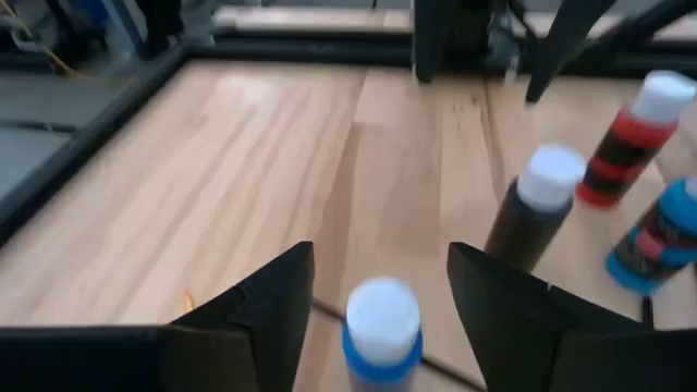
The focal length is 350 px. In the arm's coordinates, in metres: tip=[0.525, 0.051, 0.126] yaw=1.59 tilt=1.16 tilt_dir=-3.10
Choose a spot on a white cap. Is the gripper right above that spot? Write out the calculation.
White cap: at (383, 319)
Spot straight below the gripper: (382, 308)
Offset right in the picture ≈ 0.001 m
Offset up in the picture ≈ -0.004 m
Picture right, in the arm's axes = (cos(yaw), sin(yaw)) = (cos(1.59), sin(1.59)) = (-0.019, 1.000)
Picture up, in the arm's axes = (-sin(yaw), cos(yaw)) = (-1.000, -0.019)
Move = offset right · picture right + offset up · picture up = 0.001 · (-0.019, 1.000) + (-0.004) · (-1.000, -0.019) = (0.004, 0.001) m
Target = tip + move = (0.525, 0.051) + (0.004, 0.001) = (0.529, 0.052) m
Distance to move = √(0.004² + 0.001²) = 0.004 m
Lined up (within 0.02 m)? 0.004 < 0.02, so yes
